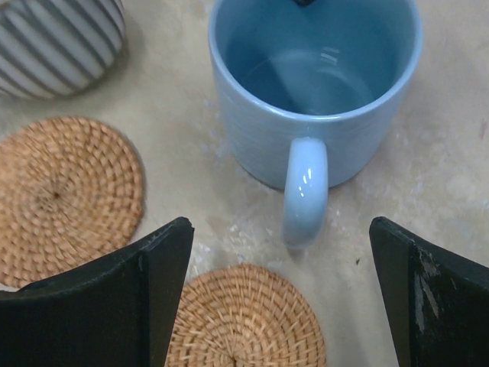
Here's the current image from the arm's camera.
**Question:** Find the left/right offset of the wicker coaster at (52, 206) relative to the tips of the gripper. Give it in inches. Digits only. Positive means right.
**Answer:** -5.4

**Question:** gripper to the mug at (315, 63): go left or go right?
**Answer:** right

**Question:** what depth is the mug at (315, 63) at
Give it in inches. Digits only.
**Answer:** 8.3

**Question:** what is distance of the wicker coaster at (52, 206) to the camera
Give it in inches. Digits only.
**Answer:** 7.8

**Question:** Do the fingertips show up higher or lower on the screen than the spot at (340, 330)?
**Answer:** higher

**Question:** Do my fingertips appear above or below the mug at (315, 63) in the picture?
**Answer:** below

